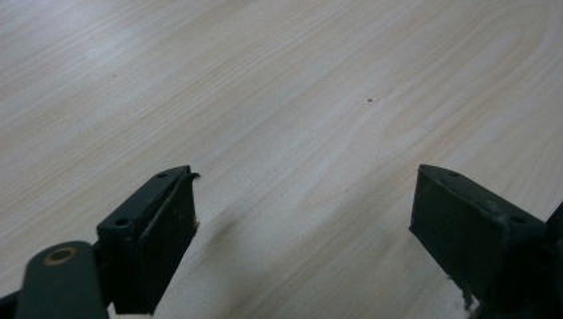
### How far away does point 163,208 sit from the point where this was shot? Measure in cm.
7.4 cm

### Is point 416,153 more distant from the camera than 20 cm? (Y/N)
N

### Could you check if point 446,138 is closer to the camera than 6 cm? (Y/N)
N

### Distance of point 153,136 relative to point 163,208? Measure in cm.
7.4 cm

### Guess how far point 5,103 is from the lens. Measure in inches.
5.8 in

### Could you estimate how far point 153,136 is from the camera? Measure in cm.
13.7 cm

